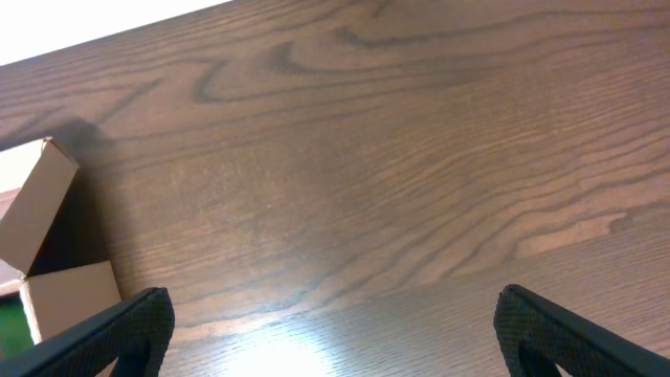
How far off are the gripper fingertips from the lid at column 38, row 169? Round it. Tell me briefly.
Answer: Distance from the fingertips to the lid: 14 inches.
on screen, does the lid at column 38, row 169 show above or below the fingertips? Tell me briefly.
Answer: In the picture, the lid at column 38, row 169 is above the fingertips.
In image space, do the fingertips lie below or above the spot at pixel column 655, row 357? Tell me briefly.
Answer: The fingertips appear above the spot at pixel column 655, row 357 in the photo.
